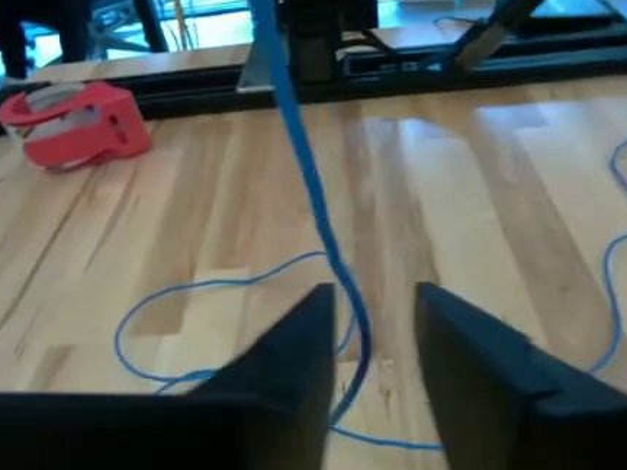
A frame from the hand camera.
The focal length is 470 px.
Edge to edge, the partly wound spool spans 11.4 centimeters.
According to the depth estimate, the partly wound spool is 42.5 centimeters from the camera.
